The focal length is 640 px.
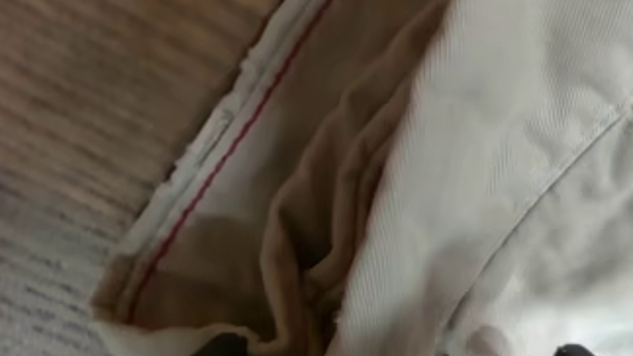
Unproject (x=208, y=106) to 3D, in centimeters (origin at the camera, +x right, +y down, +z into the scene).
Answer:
(-1.9, -1.3, 12.2)

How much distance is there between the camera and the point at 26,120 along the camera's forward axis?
121mm

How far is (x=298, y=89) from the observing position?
0.120 m

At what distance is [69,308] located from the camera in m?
0.132

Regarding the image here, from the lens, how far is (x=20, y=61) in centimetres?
11.8

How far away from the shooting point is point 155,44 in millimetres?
118

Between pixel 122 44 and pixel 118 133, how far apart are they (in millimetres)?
16

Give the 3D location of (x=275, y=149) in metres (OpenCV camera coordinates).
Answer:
(-0.007, -0.005, 0.123)

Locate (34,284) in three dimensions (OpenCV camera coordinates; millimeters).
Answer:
(-53, 20, 130)

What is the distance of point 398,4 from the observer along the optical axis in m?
0.117

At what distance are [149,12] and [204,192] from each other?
0.113 feet

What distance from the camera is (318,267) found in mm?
123

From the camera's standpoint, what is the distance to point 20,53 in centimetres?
11.8

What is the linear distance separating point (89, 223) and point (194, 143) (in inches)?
0.99

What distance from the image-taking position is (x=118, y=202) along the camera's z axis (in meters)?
0.126

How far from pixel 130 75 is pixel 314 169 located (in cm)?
3.7

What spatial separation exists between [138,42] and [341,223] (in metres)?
0.049

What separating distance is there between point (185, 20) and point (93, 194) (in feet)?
0.121
